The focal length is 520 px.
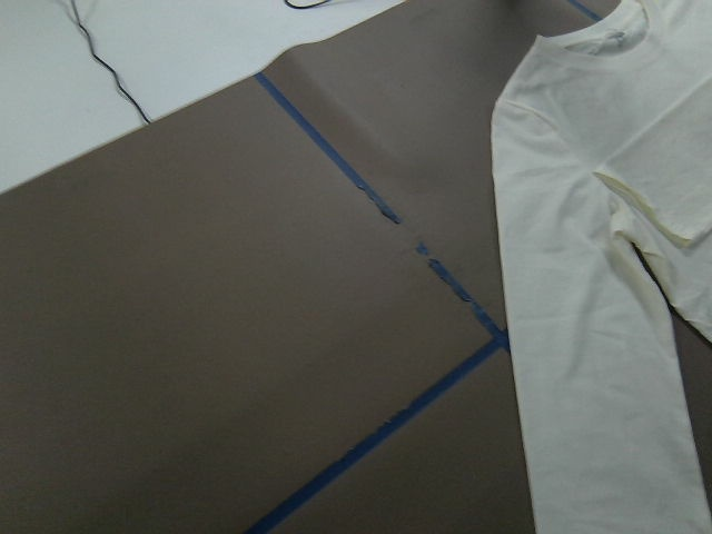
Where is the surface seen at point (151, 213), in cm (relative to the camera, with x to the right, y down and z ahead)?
(-17.6, -4.9, 44.5)

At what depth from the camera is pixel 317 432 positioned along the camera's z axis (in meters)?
0.38

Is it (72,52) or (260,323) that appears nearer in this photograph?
(260,323)

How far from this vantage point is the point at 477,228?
0.46 metres

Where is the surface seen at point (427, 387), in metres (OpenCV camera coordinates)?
(0.054, 0.090, 0.394)

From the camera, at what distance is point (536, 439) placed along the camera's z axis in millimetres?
382

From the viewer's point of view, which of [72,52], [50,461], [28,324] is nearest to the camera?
[50,461]

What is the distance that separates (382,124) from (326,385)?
263 mm

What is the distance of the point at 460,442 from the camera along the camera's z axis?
0.38 metres

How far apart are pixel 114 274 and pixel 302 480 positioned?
0.22m

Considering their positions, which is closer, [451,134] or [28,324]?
[28,324]

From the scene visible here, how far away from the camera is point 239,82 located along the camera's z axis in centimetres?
51.8

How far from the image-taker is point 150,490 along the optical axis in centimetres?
35.1

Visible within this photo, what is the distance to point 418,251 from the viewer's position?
447 mm

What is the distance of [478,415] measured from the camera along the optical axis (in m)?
0.39

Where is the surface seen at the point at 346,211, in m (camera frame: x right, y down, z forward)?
(-0.009, -0.052, 0.459)

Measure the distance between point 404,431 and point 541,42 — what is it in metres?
0.45

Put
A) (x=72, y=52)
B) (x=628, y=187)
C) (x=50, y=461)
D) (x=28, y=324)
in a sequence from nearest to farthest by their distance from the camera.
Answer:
(x=50, y=461) → (x=28, y=324) → (x=628, y=187) → (x=72, y=52)

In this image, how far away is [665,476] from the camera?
0.38 metres

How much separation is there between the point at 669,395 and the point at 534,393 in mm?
108

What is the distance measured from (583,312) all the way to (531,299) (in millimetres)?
44

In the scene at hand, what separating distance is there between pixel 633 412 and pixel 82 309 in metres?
0.43
